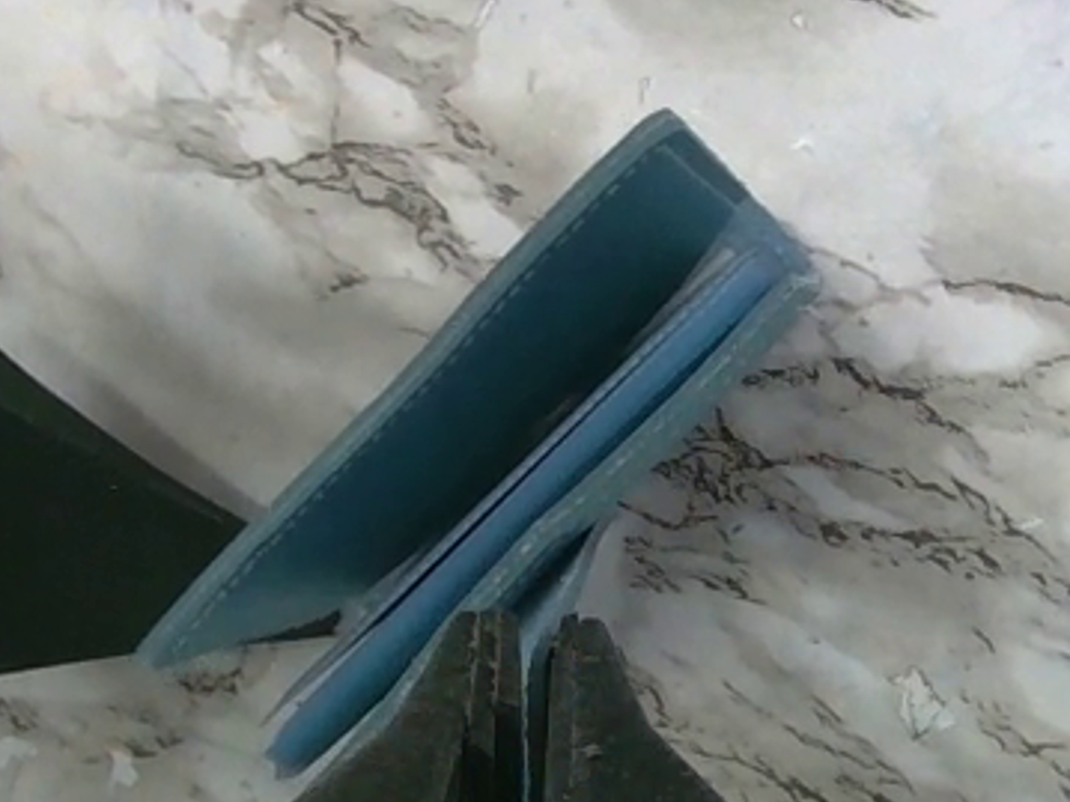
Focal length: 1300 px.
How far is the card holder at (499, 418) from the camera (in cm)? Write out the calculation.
Physical size: about 3.1 cm
Edges: (401, 378), (577, 547)
Size in pixels = sqrt((577 - 401)^2 + (547 - 378)^2) = 244 px
Distance = focal length * physical size / size in pixels = 1300 * 3.1 / 244 = 16.5 cm
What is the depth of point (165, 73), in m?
0.263
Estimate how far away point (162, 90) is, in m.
0.264
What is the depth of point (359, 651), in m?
0.166
